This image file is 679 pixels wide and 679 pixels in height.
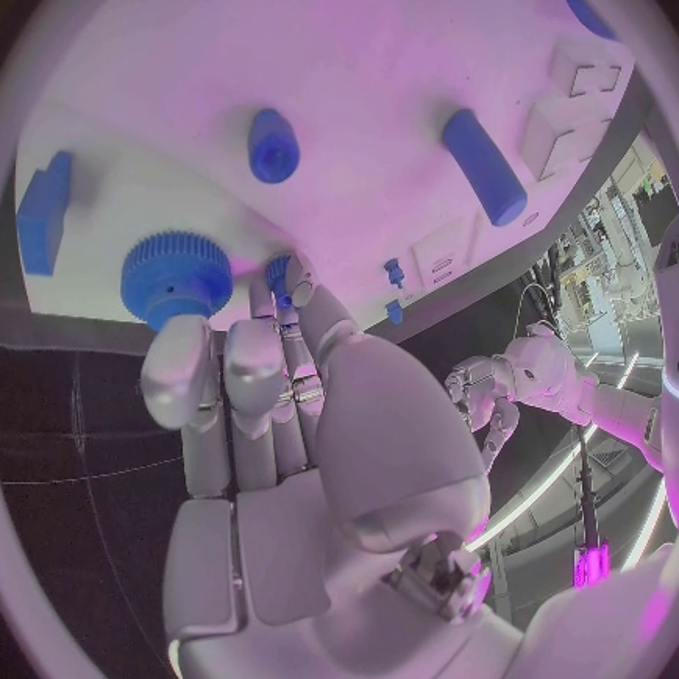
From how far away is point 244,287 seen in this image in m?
0.130

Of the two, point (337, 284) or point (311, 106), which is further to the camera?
point (337, 284)

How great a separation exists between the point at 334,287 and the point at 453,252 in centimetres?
12.2

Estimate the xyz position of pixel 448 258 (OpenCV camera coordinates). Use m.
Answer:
(0.111, -0.066, 0.191)

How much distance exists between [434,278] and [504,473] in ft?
4.611

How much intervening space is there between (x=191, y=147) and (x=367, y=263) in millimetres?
135

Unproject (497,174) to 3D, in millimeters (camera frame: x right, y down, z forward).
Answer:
(51, -44, 49)

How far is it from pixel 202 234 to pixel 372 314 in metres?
0.240

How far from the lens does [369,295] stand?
8.87 inches

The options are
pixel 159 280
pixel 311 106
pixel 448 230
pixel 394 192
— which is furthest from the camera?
pixel 448 230

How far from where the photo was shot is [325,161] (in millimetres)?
65

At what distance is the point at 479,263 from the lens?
0.259 meters

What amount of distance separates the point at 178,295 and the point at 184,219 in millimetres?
27

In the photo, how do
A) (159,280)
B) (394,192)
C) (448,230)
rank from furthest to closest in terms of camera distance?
(448,230) → (394,192) → (159,280)

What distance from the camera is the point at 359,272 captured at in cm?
16.9

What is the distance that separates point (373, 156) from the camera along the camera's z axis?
2.69 inches

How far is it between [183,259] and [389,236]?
0.401 ft

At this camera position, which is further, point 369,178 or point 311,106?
point 369,178

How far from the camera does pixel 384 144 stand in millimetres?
63

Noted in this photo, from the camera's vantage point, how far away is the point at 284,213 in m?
0.079

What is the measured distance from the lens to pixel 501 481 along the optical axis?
974 millimetres

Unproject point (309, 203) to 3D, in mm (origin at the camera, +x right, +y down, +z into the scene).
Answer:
(-13, -46, 81)

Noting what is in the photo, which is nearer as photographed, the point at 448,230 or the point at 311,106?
the point at 311,106
